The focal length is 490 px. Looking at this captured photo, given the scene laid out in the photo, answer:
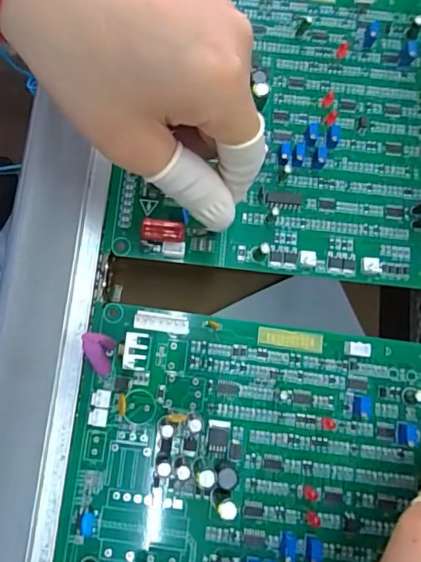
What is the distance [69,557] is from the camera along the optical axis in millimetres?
234

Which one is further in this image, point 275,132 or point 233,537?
point 275,132

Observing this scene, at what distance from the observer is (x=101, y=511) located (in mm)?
238

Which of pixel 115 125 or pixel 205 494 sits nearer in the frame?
pixel 115 125

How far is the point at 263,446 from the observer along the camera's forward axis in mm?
250

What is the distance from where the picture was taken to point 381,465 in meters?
0.26

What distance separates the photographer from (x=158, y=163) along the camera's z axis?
0.18m

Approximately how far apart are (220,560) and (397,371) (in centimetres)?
12.6

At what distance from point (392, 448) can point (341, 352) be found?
0.166ft

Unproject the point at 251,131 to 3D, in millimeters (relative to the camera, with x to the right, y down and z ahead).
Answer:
(15, -56, 177)

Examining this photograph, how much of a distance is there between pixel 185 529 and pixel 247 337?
96 mm

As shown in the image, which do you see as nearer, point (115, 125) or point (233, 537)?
point (115, 125)

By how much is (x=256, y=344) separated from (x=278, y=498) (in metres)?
0.07

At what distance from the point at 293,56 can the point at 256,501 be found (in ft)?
0.79

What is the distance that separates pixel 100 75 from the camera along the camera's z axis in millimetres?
153

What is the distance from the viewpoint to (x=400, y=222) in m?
0.27

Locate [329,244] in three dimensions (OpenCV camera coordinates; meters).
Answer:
(0.063, -0.020, 0.268)

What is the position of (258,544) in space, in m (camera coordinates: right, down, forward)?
(0.021, 0.123, 0.244)

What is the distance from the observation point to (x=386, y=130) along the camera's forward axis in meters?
0.28

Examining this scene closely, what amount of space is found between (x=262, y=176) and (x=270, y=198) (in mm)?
14

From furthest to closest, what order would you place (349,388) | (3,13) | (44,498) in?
(349,388) → (44,498) → (3,13)

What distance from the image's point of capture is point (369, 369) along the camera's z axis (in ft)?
0.86

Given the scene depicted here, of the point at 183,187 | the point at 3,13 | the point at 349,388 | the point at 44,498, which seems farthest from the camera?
the point at 349,388
